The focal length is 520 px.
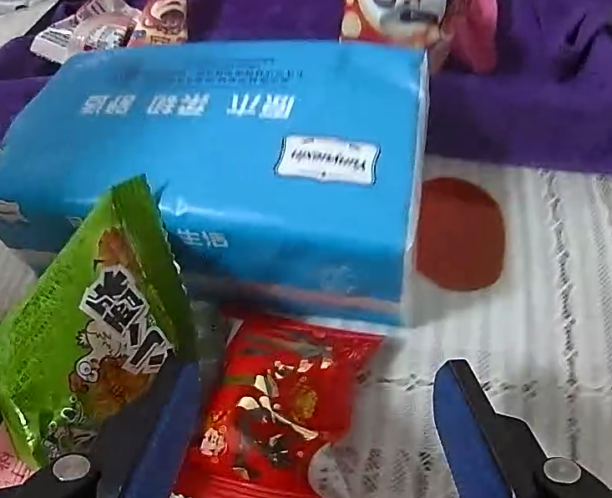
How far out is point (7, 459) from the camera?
12.1 cm

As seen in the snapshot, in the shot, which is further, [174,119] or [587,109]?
[587,109]

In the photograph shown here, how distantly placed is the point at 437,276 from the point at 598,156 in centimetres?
9.2

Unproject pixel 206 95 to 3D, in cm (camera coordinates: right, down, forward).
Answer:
(-3.2, -4.9, 15.7)

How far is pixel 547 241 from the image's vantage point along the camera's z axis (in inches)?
7.07

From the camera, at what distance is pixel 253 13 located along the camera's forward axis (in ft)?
0.965

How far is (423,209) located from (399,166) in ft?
0.214

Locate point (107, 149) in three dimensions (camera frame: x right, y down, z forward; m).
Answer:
(-0.063, -0.031, 0.152)

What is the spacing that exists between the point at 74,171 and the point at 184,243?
0.149 feet

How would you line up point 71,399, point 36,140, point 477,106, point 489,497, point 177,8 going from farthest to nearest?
point 177,8
point 477,106
point 36,140
point 71,399
point 489,497

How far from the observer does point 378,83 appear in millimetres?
153

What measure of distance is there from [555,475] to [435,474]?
0.077 meters

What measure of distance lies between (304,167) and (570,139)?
0.121 metres

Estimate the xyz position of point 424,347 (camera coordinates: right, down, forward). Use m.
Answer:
(0.039, 0.032, 0.164)

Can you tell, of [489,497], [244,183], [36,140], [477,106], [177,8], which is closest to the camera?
[489,497]

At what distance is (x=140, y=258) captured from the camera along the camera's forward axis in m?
0.129

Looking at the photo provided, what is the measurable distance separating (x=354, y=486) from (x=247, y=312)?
0.213 feet

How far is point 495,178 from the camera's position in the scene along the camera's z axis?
20.0 cm

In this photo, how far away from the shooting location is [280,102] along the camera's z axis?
0.495 feet

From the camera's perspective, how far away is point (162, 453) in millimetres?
86

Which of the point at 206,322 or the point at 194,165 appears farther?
the point at 206,322

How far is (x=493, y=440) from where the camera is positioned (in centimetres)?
7.9

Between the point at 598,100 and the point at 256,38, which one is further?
the point at 256,38
